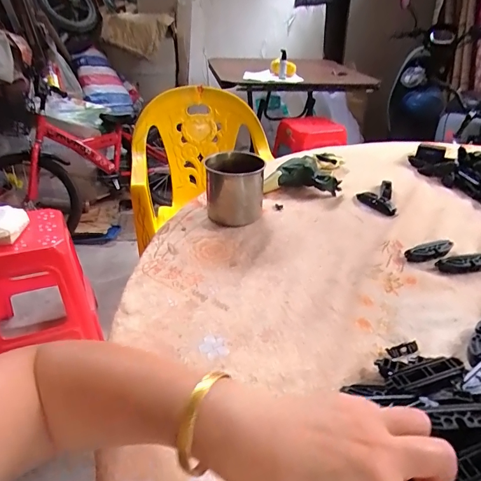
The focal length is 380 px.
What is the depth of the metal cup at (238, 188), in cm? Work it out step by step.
Opposite edges: (234, 150), (234, 227)
True size ~ 12.5 cm
Apparent size = 227 - 150 = 77 px
Distance from the camera = focal length * true size / apparent size = 380 * 12.5 / 77 = 61.7 cm
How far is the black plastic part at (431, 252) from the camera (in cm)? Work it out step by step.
Opposite edges: (405, 258), (453, 243)
True size ~ 6.9 cm
Apparent size = sqrt((453 - 405)**2 + (258 - 243)**2) = 50 px
Distance from the camera = focal length * true size / apparent size = 380 * 6.9 / 50 = 52.4 cm
